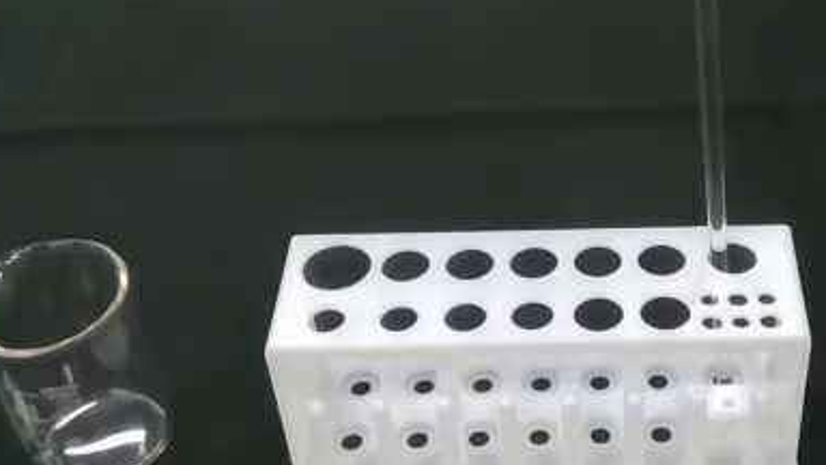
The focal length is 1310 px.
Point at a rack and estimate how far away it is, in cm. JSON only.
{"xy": [549, 403], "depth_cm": 56.8}
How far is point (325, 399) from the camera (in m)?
0.567
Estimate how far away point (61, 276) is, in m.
0.588
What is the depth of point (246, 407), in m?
0.638
